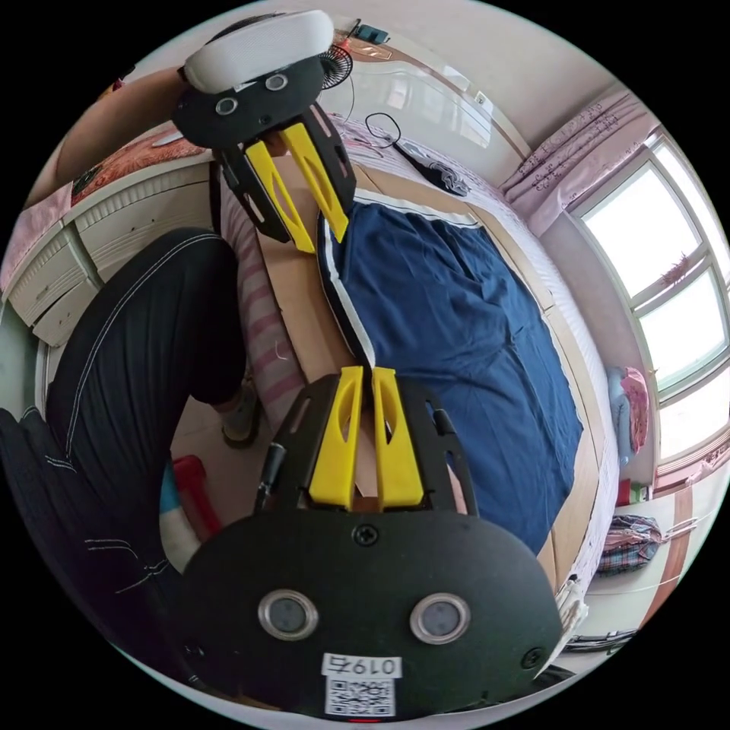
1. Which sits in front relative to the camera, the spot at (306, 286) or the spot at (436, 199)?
The spot at (306, 286).
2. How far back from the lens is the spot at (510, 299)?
About 19.4 inches.
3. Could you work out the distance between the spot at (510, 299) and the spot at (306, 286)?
About 21.3 inches.
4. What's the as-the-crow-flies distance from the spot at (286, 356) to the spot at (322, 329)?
About 2.1 inches.
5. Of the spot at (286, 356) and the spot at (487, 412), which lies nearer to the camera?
The spot at (286, 356).
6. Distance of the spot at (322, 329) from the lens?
About 9.9 inches.
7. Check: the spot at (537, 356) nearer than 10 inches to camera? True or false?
False.
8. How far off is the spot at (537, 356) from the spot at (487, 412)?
About 12.9 inches.
